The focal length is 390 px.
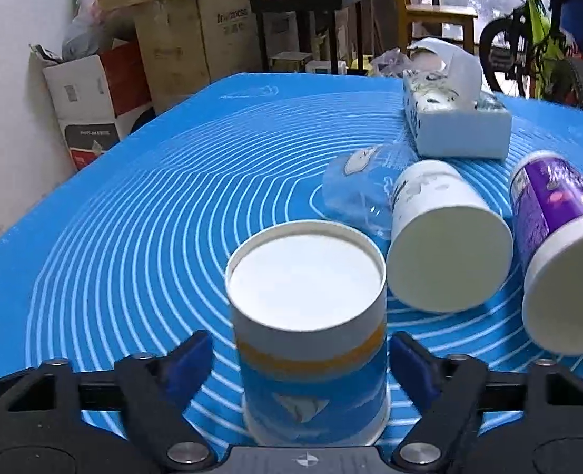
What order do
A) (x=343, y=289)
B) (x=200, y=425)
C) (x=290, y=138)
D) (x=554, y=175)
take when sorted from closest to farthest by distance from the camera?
(x=343, y=289)
(x=200, y=425)
(x=554, y=175)
(x=290, y=138)

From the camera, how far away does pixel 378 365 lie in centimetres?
12.6

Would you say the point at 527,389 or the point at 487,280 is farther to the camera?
the point at 487,280

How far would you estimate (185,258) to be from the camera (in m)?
0.27

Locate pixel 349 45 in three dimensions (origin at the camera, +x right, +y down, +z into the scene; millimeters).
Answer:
(226, -765, 1433)

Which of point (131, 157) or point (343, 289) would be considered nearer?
point (343, 289)

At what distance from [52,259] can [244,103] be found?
1.096ft

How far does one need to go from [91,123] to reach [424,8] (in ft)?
5.08

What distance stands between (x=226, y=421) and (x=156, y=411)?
113 millimetres

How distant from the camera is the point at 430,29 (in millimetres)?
2381

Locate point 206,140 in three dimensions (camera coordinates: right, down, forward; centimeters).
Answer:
(-9.6, -10.9, 43.0)

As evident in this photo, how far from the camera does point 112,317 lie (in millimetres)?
230

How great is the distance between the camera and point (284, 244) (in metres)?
0.13

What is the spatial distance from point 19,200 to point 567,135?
1425 mm

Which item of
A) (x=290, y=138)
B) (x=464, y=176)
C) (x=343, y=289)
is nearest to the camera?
(x=343, y=289)

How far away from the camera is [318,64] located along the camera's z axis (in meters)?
0.85

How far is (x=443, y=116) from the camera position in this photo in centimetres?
31.4

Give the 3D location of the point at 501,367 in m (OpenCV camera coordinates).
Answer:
(0.106, 0.065, 0.172)

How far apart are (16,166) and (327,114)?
1117 mm

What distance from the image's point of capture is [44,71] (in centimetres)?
100.8

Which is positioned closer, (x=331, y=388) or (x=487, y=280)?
(x=331, y=388)

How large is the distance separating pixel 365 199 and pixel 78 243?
235 millimetres

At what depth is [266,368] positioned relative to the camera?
4.62 inches
